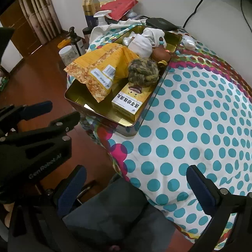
> How far is pixel (142, 183) from where the picture was taken? Reply in plain English.
Looking through the camera, pixel (142, 183) is about 19.7 cm away.
> Taking depth into account, what's the distance between pixel (96, 152) and pixel (139, 165)? Reply in plain English.
From pixel (96, 152) to pixel (139, 165) it is 66.2 cm.
> pixel (96, 152) or pixel (85, 44) nearer to camera
Reply in plain English.
Between pixel (96, 152) and pixel (85, 44), the lens is nearest to pixel (85, 44).
> Checking: how far is pixel (115, 171) from my camera right now? Reply in plain English.
Pixel (115, 171) sits 76.3 cm from the camera.
> Tell me the distance between pixel (115, 171) and pixel (128, 85). Reply in plain English.
The real-world distance between pixel (115, 171) and pixel (128, 85) is approximately 66.9 cm.
> For this image, determine the depth of pixel (94, 146). Reply in plain English.
The camera is separated from pixel (94, 146) by 83.3 cm.
> What's the range from the camera to pixel (128, 85)? Reply in plain English.
Along the camera's viewing axis, pixel (128, 85) is 22.2 cm out.
